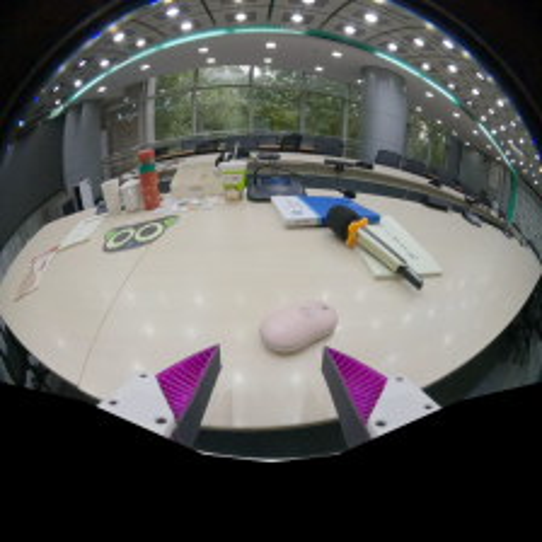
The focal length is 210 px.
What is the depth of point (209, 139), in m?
4.241
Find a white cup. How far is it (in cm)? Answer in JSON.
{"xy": [110, 189], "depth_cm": 56.3}
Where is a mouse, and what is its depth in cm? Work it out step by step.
Location: (293, 327)
Endpoints: (290, 308), (308, 345)
Size in pixels = sqrt((308 - 290)^2 + (345 - 308)^2) = 41 px
True size ≈ 5.0 cm
Distance from the camera = focal length * true size / size in pixels = 210 * 5.0 / 41 = 25.6 cm
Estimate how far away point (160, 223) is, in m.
0.538
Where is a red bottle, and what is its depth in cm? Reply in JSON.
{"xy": [148, 168], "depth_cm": 56.3}
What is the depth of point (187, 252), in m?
0.415
